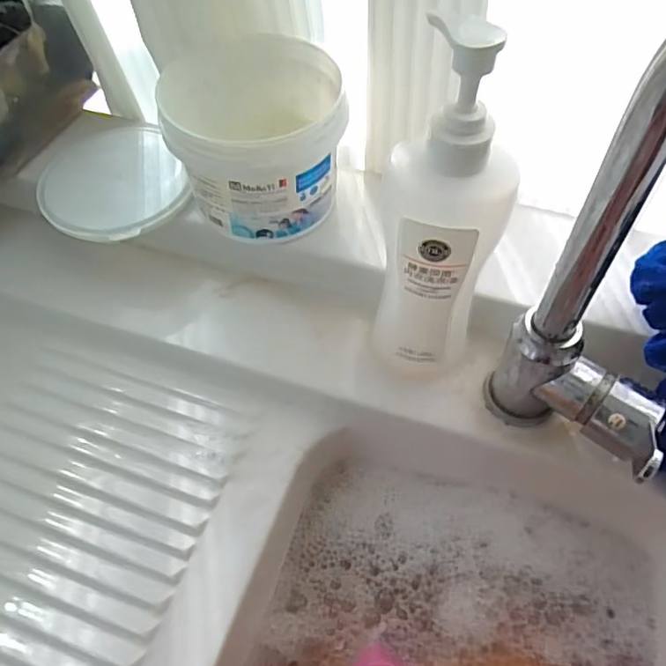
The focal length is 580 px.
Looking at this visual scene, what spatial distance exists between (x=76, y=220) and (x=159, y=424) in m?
0.163

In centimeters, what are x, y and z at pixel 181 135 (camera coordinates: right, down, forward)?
(-9.4, -12.4, 36.2)

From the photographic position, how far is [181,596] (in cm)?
34.3

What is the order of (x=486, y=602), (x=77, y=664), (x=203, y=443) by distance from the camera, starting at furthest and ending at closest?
(x=203, y=443) → (x=486, y=602) → (x=77, y=664)

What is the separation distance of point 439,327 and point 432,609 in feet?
0.593

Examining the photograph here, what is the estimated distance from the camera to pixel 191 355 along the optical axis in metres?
0.418

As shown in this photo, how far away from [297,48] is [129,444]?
302mm

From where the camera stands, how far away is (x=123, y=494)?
0.373 m

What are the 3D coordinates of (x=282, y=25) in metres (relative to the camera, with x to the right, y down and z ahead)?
(-0.035, -0.215, 0.405)

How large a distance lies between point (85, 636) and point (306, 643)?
0.444ft

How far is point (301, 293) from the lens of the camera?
0.453m

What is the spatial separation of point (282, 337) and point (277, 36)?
21.6cm

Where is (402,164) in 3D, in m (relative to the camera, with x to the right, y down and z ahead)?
(0.034, -0.082, 0.282)

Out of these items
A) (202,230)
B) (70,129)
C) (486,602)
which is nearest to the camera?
(486,602)

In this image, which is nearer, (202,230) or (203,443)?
(203,443)

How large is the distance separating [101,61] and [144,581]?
395 mm

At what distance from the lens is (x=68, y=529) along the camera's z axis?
14.12 inches

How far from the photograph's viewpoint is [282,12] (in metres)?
0.397

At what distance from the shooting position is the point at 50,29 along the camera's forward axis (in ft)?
1.564

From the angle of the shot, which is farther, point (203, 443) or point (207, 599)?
point (203, 443)

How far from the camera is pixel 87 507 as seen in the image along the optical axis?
0.368 meters

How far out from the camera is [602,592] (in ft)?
1.218

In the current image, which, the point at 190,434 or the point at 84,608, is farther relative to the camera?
the point at 190,434
